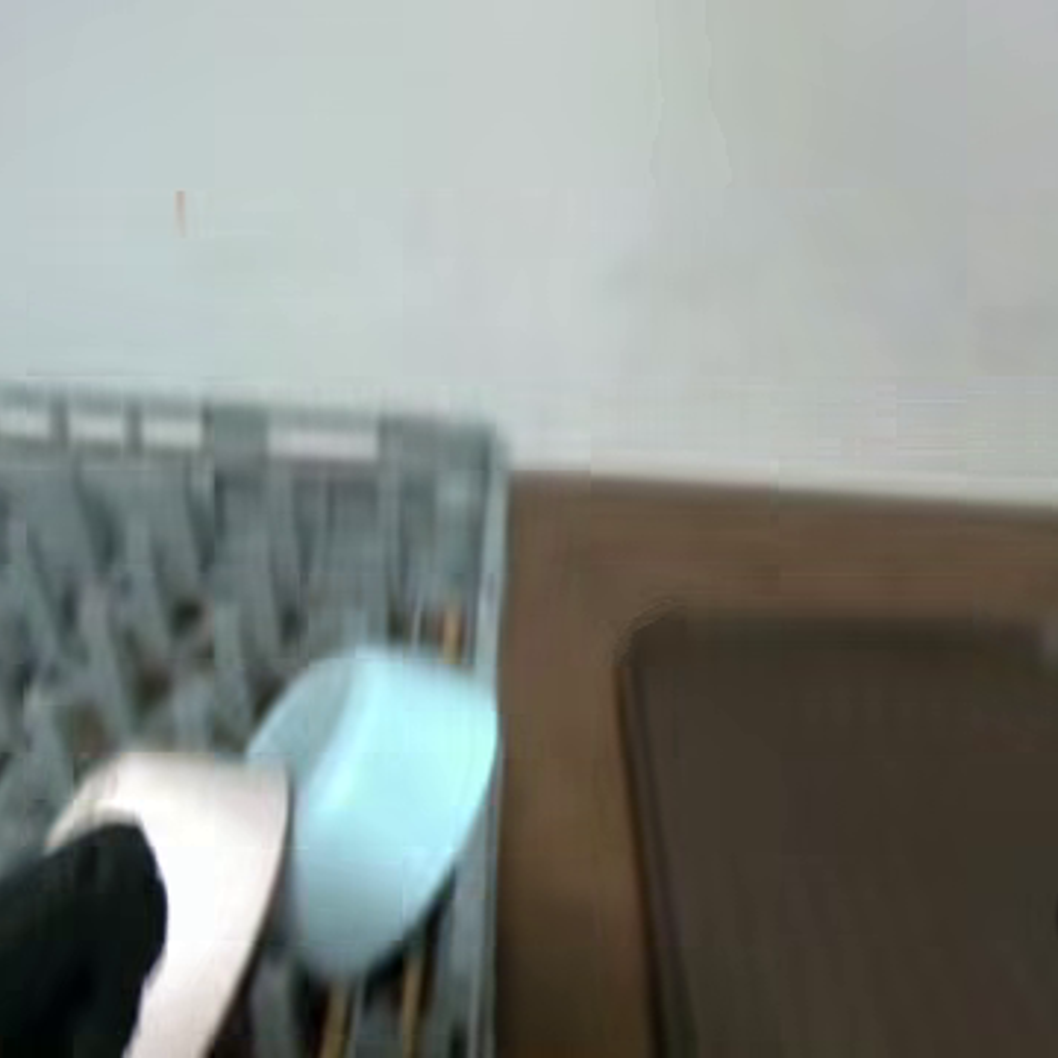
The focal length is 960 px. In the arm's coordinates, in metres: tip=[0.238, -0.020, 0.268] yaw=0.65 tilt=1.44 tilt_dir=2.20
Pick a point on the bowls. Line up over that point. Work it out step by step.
Bowls: pixel (371, 809)
Where the gripper would land: below the picture
Gap right in the picture ≈ -0.050 m
Gap up in the picture ≈ 0.145 m
Picture right, in the arm's axes = (cos(yaw), sin(yaw)) = (cos(0.65), sin(0.65)) = (0.796, 0.605)
Picture up, in the arm's axes = (-sin(yaw), cos(yaw)) = (-0.605, 0.796)
Move = gap right × picture right + gap up × picture up = -0.050 × (0.796, 0.605) + 0.145 × (-0.605, 0.796) = (-0.128, 0.085) m
Goal = tip + move = (0.238, -0.020) + (-0.128, 0.085) = (0.110, 0.065) m
Distance to move = √((-0.128)² + 0.085²) = 0.154 m
Lined up before moving (within 0.02 m)? 0.154 ≥ 0.02, so no
